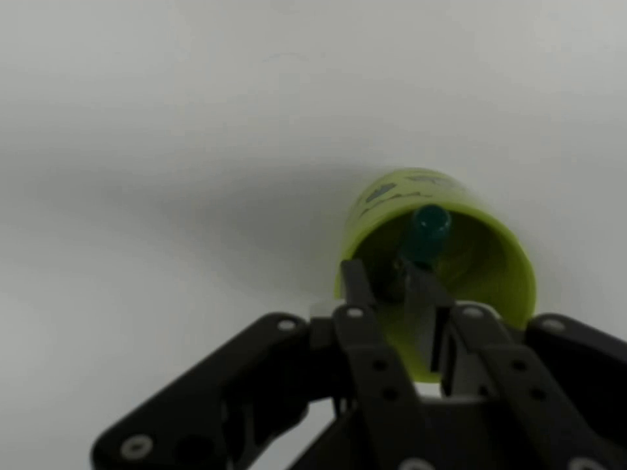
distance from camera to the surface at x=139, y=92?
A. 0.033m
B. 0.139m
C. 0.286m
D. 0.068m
C
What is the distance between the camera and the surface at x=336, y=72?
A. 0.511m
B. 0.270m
B
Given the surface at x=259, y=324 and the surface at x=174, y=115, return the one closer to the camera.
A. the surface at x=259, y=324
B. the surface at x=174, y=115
A
